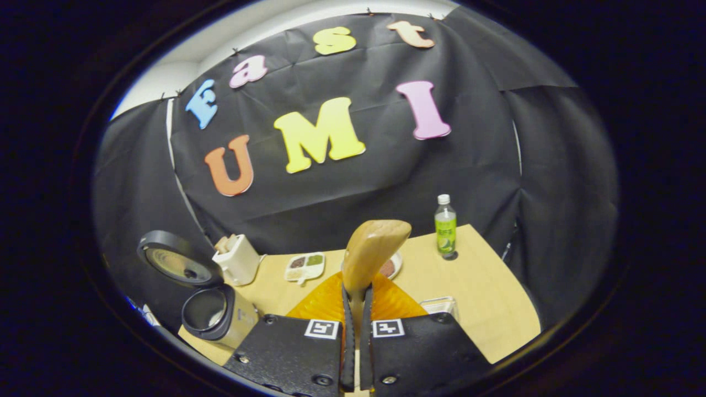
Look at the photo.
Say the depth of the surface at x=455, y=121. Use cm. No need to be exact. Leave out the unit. 60
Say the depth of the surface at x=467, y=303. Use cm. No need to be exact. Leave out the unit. 28
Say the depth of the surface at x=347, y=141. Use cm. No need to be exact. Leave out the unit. 69
